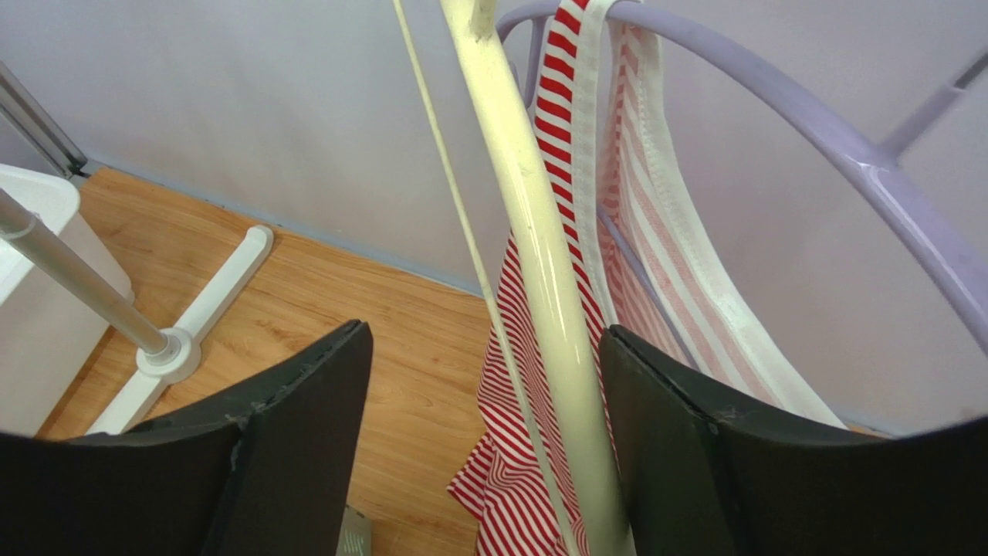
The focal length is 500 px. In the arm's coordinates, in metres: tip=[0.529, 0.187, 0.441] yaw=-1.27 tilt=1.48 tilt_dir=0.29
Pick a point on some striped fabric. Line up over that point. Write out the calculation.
Striped fabric: at (626, 178)
Spot straight below the gripper: (456, 527)
Gap right in the image ≈ 0.065 m
Gap up in the image ≈ 0.095 m
Image right, in the arm's axes = (cos(yaw), sin(yaw)) = (cos(-1.27), sin(-1.27)) = (0.296, -0.955)
Image up, in the arm's axes = (-sin(yaw), cos(yaw)) = (0.955, 0.296)
Move = gap right × image right + gap up × image up = 0.065 × (0.296, -0.955) + 0.095 × (0.955, 0.296) = (0.110, -0.034) m
Target = tip + move = (0.529, 0.187) + (0.110, -0.034) = (0.639, 0.153) m
Length of the move = √(0.110² + (-0.034)²) = 0.115 m
Lined up already (within 0.02 m)? 0.115 ≥ 0.02, so no
